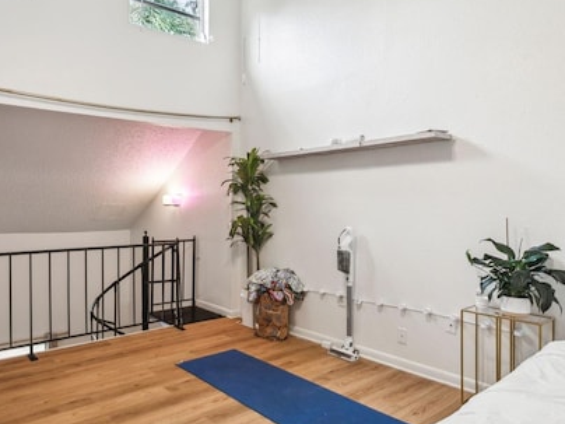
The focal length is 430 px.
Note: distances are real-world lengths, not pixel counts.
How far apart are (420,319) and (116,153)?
3.77 meters

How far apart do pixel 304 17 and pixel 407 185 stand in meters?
2.10

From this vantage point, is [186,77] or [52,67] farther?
[186,77]

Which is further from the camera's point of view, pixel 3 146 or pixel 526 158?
pixel 3 146

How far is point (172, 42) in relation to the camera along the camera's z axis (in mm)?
4579

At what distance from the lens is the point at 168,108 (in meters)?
4.57

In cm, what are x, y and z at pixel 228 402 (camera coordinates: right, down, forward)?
(-39, 135, 306)

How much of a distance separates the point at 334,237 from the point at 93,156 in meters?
2.96

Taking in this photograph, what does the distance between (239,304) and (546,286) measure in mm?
3280

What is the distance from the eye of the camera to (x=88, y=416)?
9.03 feet

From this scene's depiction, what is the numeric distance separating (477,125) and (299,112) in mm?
1766

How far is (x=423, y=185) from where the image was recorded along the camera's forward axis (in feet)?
11.9

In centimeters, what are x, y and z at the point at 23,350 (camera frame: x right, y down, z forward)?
(-354, 189, 558)

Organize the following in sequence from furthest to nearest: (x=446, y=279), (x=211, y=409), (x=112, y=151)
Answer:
(x=112, y=151) → (x=446, y=279) → (x=211, y=409)

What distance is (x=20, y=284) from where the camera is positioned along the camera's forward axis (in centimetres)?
547

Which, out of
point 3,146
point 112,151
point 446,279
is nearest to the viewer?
point 446,279

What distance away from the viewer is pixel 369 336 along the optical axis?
4.01 metres

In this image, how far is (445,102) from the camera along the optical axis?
350cm

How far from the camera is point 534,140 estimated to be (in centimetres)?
311

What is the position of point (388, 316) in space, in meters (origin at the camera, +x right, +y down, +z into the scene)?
(0.90, 0.91, 3.88)

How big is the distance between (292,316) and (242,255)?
95 centimetres

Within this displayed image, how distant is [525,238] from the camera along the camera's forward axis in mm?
3159
